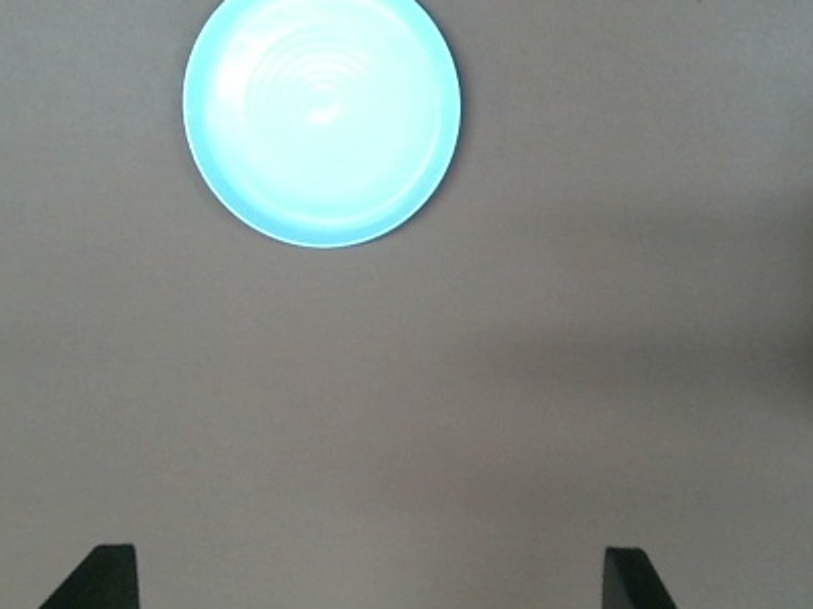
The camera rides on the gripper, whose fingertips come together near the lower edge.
The light blue plate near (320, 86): nearer than 90 centimeters to the end effector's fingertips?
Answer:
yes
